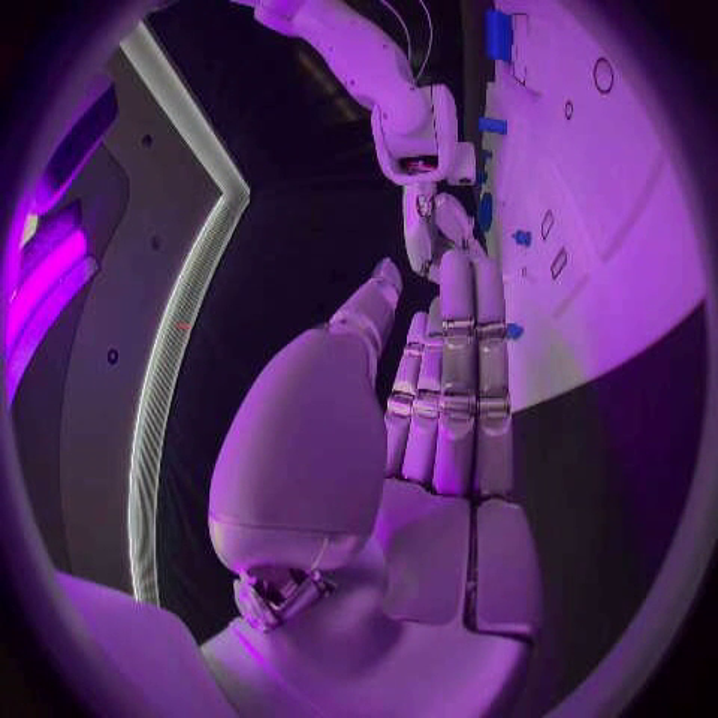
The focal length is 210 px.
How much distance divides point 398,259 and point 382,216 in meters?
0.229

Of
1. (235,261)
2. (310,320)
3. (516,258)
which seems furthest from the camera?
(235,261)

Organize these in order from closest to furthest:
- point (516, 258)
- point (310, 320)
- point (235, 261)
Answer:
point (516, 258) < point (310, 320) < point (235, 261)

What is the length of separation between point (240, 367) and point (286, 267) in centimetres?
44.0

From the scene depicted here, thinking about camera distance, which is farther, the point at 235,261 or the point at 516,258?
the point at 235,261

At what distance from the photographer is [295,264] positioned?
0.894 meters

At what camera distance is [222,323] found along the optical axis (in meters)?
0.958

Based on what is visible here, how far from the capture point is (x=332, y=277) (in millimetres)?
803

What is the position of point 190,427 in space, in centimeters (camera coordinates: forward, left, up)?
(85.5, 94.0, -29.5)

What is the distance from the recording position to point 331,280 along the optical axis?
802mm

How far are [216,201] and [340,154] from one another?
101.0cm

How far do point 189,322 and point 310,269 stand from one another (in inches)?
34.85

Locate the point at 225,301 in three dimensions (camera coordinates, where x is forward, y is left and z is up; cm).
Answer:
(100.4, 79.5, 27.1)

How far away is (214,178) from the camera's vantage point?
1.119m

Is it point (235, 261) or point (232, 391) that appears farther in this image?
point (235, 261)

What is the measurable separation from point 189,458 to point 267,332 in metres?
0.739

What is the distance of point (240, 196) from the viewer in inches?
50.85

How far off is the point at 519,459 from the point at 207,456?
3.800ft

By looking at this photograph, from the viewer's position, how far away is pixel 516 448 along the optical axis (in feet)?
0.601

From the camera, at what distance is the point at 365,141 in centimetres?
92.5

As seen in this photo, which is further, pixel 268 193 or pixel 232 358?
pixel 268 193

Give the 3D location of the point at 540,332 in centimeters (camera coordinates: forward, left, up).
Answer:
(15.0, -17.1, 2.1)

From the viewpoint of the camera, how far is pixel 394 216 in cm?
80.4
